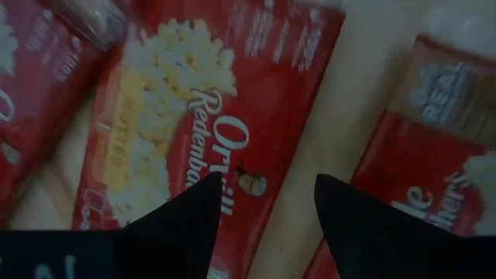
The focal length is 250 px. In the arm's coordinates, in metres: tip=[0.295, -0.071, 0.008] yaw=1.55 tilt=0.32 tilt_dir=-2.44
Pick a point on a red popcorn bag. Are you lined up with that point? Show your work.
Red popcorn bag: pixel (212, 76)
Where the gripper would land: (273, 184)
Offset right in the picture ≈ -0.025 m
Offset up in the picture ≈ 0.046 m
Picture right, in the arm's axes = (cos(yaw), sin(yaw)) = (cos(1.55), sin(1.55)) = (0.021, 1.000)
Picture up, in the arm's axes = (-sin(yaw), cos(yaw)) = (-1.000, 0.021)
Move = offset right × picture right + offset up × picture up = -0.025 × (0.021, 1.000) + 0.046 × (-1.000, 0.021) = (-0.047, -0.024) m
New position = tip + move = (0.295, -0.071) + (-0.047, -0.024) = (0.248, -0.095) m
Length of the move = √((-0.047)² + (-0.024)²) = 0.053 m
Lined up (within 0.02 m)? 0.053 ≥ 0.02, so no
